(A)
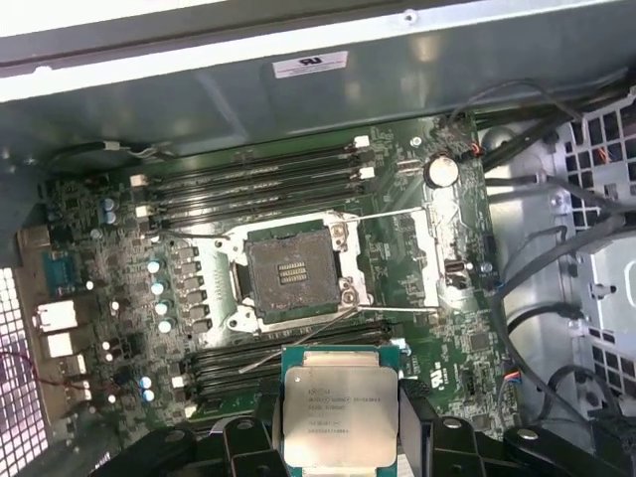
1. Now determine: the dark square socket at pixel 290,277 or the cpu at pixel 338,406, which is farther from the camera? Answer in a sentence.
It would be the dark square socket.
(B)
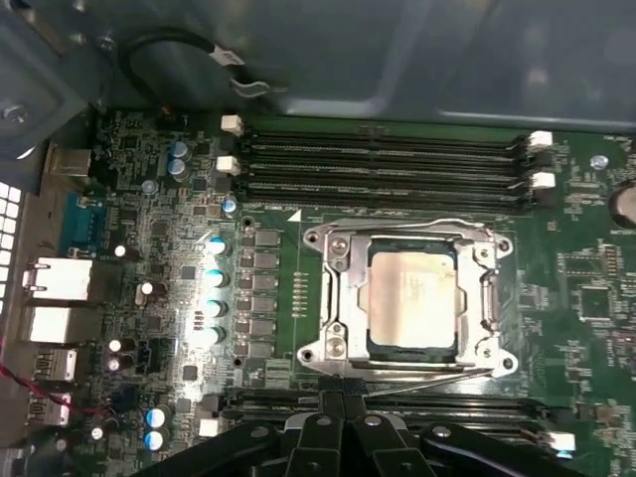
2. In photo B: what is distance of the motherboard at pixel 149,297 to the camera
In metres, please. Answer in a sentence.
That's 0.188 m.
